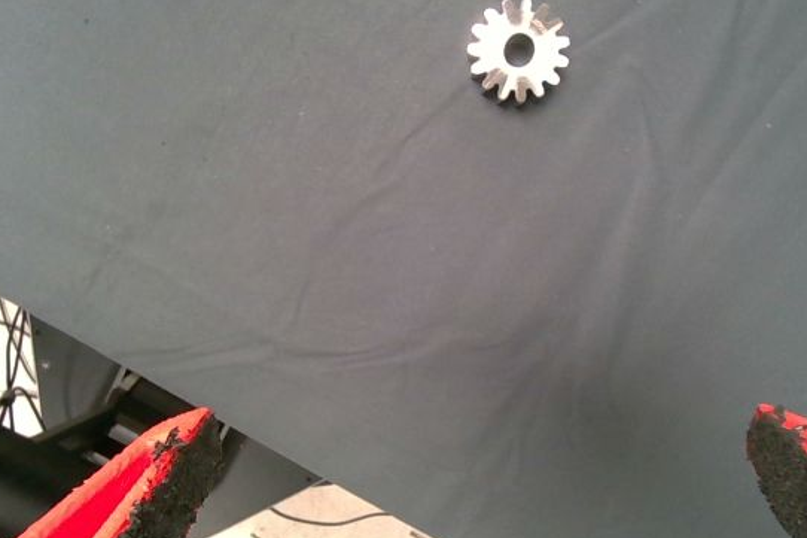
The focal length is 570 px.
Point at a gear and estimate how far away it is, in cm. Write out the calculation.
Position in the image: (515, 51)
Edge pixels: (484, 11), (549, 84)
Size in pixels = sqrt((549 - 484)^2 + (84 - 11)^2) = 98 px
Actual size ≈ 5.1 cm
Distance = focal length * actual size / size in pixels = 570 * 5.1 / 98 = 29.7 cm
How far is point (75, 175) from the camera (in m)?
0.34
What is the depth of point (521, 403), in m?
0.36
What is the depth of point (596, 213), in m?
0.34
